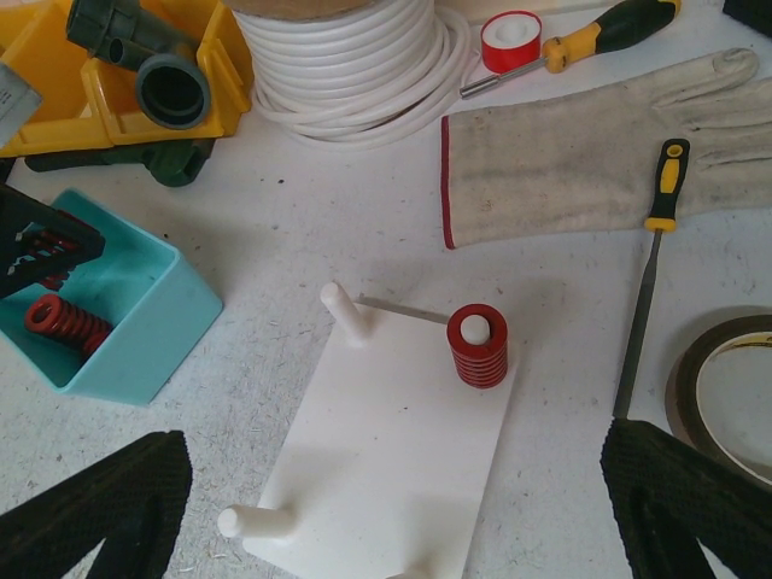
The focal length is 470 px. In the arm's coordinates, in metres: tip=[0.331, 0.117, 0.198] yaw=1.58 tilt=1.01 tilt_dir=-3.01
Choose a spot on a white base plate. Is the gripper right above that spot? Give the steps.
White base plate: pixel (381, 469)
Spot straight below the gripper: (458, 517)
Gap right in the picture: about -0.041 m
Gap up in the picture: about 0.024 m
Picture right, in the arm's axes = (cos(yaw), sin(yaw)) = (cos(1.58), sin(1.58)) = (-0.009, 1.000)
Picture up, in the arm's axes = (-sin(yaw), cos(yaw)) = (-1.000, -0.009)
Move = gap right * picture right + gap up * picture up = -0.041 * (-0.009, 1.000) + 0.024 * (-1.000, -0.009) = (-0.024, -0.041) m
Goal = tip + move = (0.331, 0.117) + (-0.024, -0.041) = (0.307, 0.076) m
Length of the move = sqrt((-0.024)^2 + (-0.041)^2) = 0.048 m
Lined up (within 0.02 m)? 0.048 >= 0.02, so no
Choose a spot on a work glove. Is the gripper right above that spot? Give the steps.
Work glove: pixel (567, 163)
Spot straight below the gripper: (458, 517)
Gap right in the picture: about 0.093 m
Gap up in the picture: about 0.219 m
Picture right, in the arm's axes = (cos(yaw), sin(yaw)) = (cos(1.58), sin(1.58)) = (-0.009, 1.000)
Picture up, in the arm's axes = (-sin(yaw), cos(yaw)) = (-1.000, -0.009)
Move = gap right * picture right + gap up * picture up = 0.093 * (-0.009, 1.000) + 0.219 * (-1.000, -0.009) = (-0.220, 0.091) m
Goal = tip + move = (0.331, 0.117) + (-0.220, 0.091) = (0.111, 0.208) m
Length of the move = sqrt((-0.220)^2 + 0.091^2) = 0.238 m
Lined up (within 0.02 m)? 0.238 >= 0.02, so no
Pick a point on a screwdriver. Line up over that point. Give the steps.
Screwdriver: pixel (631, 21)
Spot straight below the gripper: (458, 517)
Gap right in the picture: about 0.164 m
Gap up in the picture: about 0.349 m
Picture right, in the arm's axes = (cos(yaw), sin(yaw)) = (cos(1.58), sin(1.58)) = (-0.009, 1.000)
Picture up, in the arm's axes = (-sin(yaw), cos(yaw)) = (-1.000, -0.009)
Move = gap right * picture right + gap up * picture up = 0.164 * (-0.009, 1.000) + 0.349 * (-1.000, -0.009) = (-0.350, 0.161) m
Goal = tip + move = (0.331, 0.117) + (-0.350, 0.161) = (-0.019, 0.278) m
Length of the move = sqrt((-0.350)^2 + 0.161^2) = 0.385 m
Lined up before the move (within 0.02 m)? 0.385 >= 0.02, so no
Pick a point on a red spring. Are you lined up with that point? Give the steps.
Red spring: pixel (52, 319)
Spot straight below the gripper: (458, 517)
Gap right in the picture: about -0.260 m
Gap up in the picture: about 0.119 m
Picture right, in the arm's axes = (cos(yaw), sin(yaw)) = (cos(1.58), sin(1.58)) = (-0.009, 1.000)
Picture up, in the arm's axes = (-sin(yaw), cos(yaw)) = (-1.000, -0.009)
Move = gap right * picture right + gap up * picture up = -0.260 * (-0.009, 1.000) + 0.119 * (-1.000, -0.009) = (-0.117, -0.261) m
Goal = tip + move = (0.331, 0.117) + (-0.117, -0.261) = (0.214, -0.144) m
Length of the move = sqrt((-0.117)^2 + (-0.261)^2) = 0.286 m
Lined up (within 0.02 m)? 0.286 >= 0.02, so no
